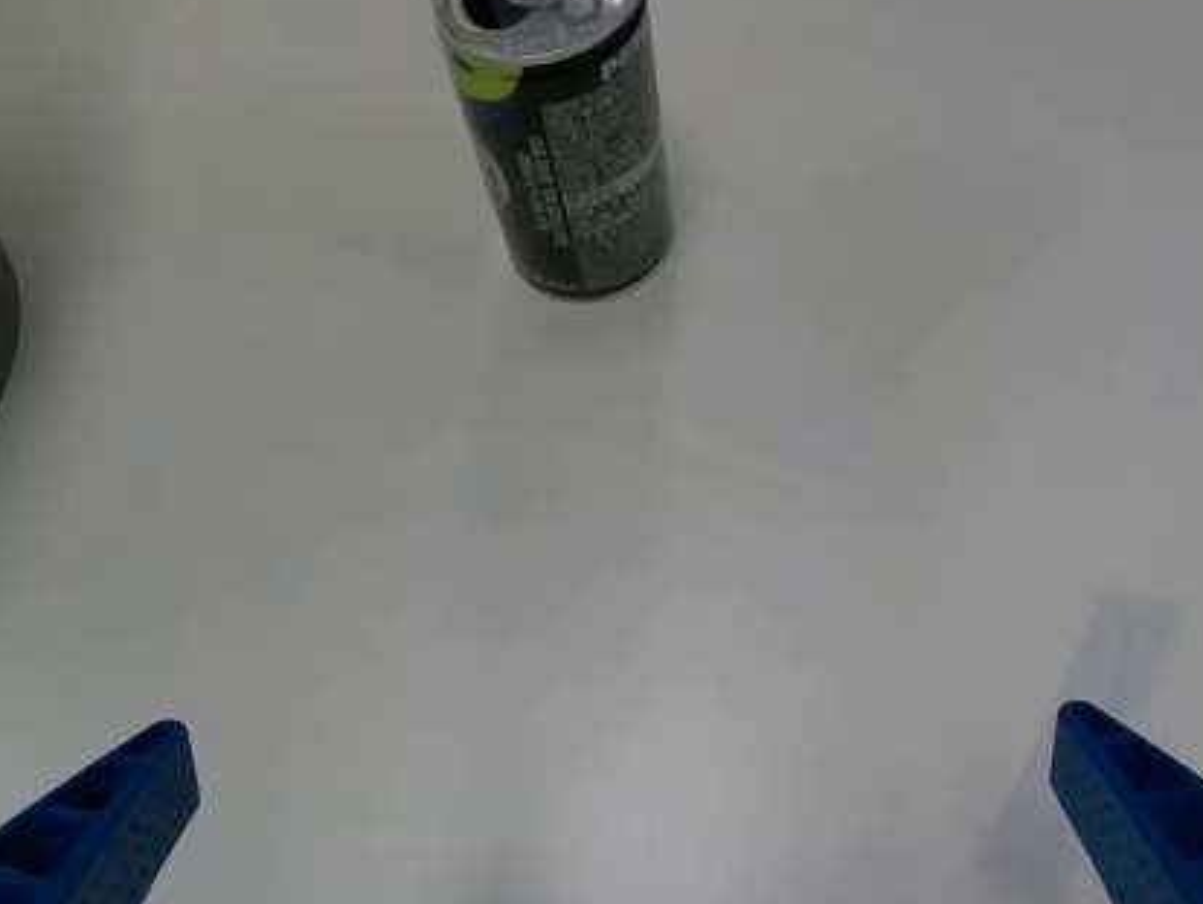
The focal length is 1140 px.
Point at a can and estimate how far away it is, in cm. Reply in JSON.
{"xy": [544, 42], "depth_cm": 26.2}
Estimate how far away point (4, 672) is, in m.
0.320
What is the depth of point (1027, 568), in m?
0.304
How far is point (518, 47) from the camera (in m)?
0.261
